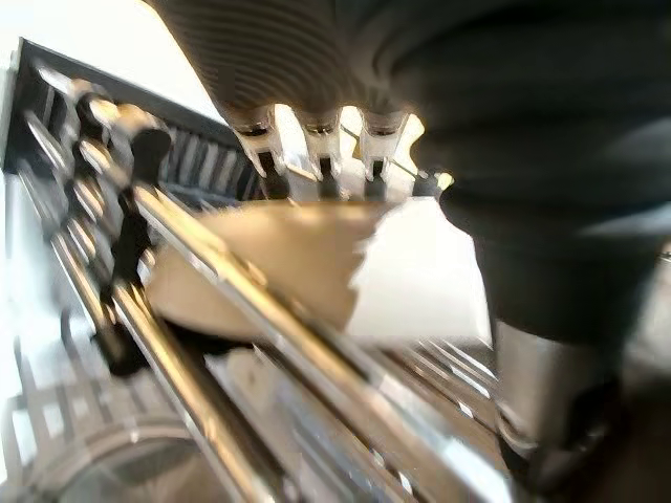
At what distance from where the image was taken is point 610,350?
5.8 centimetres

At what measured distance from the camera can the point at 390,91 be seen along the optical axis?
64mm

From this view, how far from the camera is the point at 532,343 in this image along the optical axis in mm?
62

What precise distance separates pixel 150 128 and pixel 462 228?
9.5 cm

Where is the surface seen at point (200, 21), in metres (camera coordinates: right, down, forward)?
(-0.030, -0.052, 0.068)

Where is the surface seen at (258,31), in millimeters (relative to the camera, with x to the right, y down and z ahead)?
(-18, -50, 69)

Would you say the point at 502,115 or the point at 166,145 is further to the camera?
the point at 166,145

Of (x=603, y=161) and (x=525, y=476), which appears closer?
(x=603, y=161)

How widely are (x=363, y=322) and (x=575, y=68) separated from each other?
0.066 meters

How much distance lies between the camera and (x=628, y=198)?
1.80 inches

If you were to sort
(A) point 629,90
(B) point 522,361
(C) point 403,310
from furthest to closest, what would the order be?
(C) point 403,310 > (B) point 522,361 > (A) point 629,90

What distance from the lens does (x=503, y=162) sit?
5.1 cm

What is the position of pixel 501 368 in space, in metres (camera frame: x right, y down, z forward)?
(0.034, 0.021, 0.069)

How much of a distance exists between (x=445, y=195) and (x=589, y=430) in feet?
0.177

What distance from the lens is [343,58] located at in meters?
0.071

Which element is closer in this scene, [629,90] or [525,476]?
[629,90]

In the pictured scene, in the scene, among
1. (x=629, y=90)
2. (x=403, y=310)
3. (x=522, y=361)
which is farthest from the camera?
(x=403, y=310)

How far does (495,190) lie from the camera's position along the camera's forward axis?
5.4 cm

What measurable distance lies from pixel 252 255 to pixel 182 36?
0.055m

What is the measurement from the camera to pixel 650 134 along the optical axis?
4.2cm

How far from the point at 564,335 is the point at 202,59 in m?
0.097

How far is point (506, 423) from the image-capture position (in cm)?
7.2

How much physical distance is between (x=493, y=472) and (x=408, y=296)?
44 millimetres
